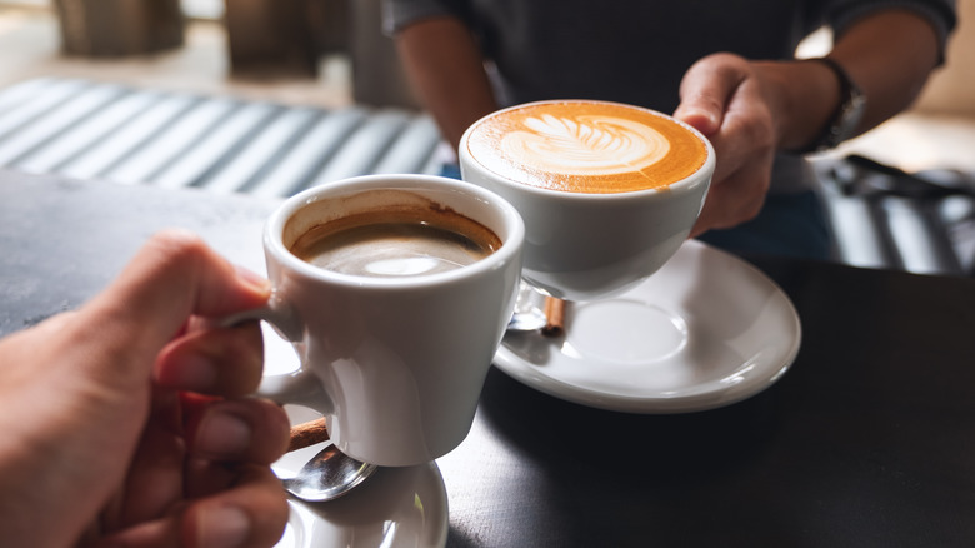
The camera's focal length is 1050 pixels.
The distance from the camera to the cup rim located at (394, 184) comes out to 35.5 centimeters.
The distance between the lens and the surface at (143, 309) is 29.2 centimeters.
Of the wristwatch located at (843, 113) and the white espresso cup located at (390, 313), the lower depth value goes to the white espresso cup.
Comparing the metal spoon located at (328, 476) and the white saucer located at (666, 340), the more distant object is the white saucer.
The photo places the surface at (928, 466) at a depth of 39.8 centimeters.
